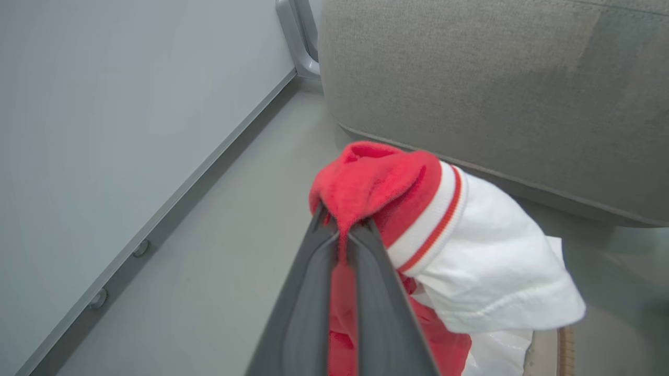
In the real scene, the spot at pixel (169, 280) and the spot at pixel (529, 359) are separated by 22.2in, point to point.
Out of the spot at pixel (529, 359) and the spot at pixel (365, 127), the one further from the camera is the spot at pixel (365, 127).
The range from the camera to the spot at pixel (169, 280) is 18.7in.
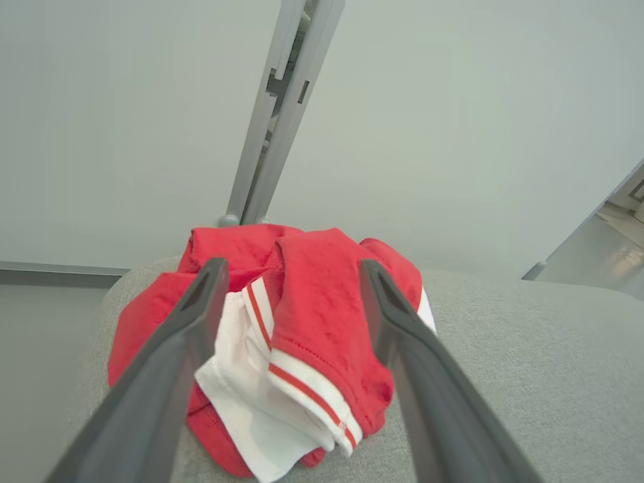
In the real scene, the clothing at (323, 315) and the spot at pixel (156, 257) are separated by 22.1in, point to point.
Out of the seat at (557, 376) and the clothing at (323, 315), the one further from the camera is the seat.
The range from the camera to the spot at pixel (37, 145) is 16.7in.
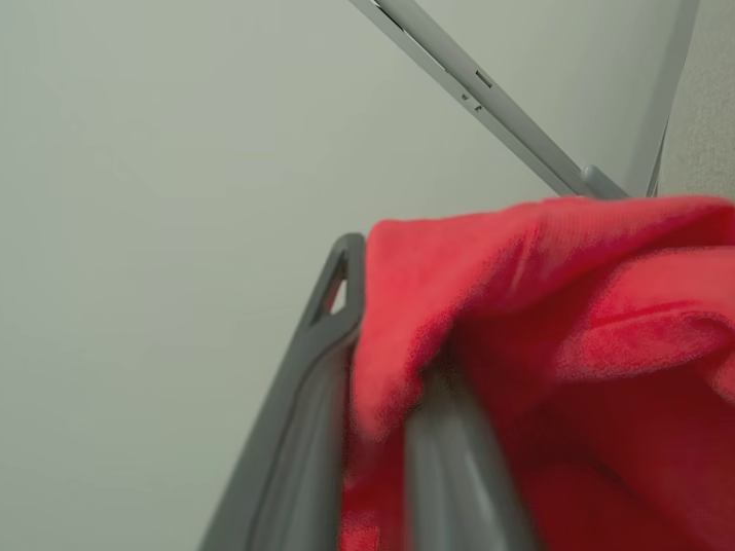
In the real scene, the spot at pixel (392, 56) and the spot at pixel (109, 446) are separated by 23.0in, point to point.
The range from the camera to the spot at pixel (456, 169) is 28.4in.
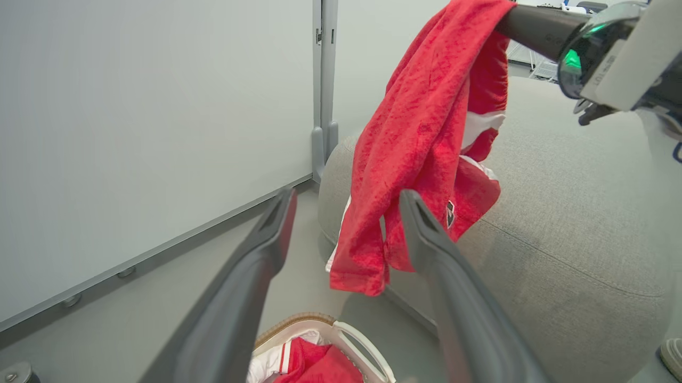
In the real scene, the spot at pixel (363, 368) and the grey seat at (559, 224) are separated by 13.5in, point to point.
The range from the camera to the grey seat at (559, 224) is 13.0in.
